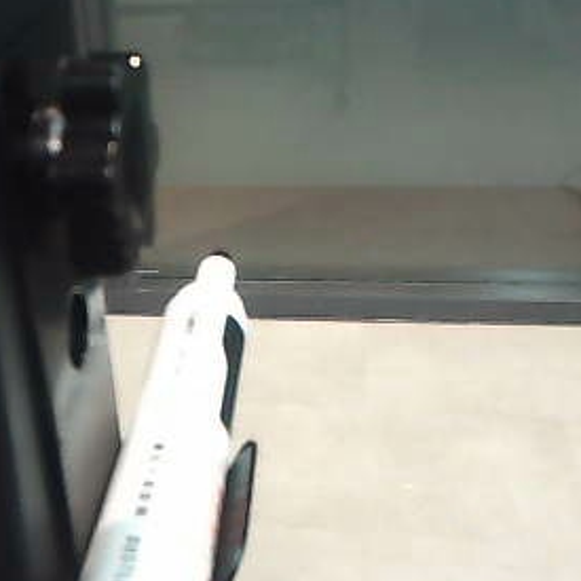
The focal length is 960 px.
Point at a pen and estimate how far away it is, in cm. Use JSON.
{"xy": [151, 539], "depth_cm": 10.5}
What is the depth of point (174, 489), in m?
0.112
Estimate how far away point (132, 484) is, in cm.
11.3
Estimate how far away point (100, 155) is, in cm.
8.9
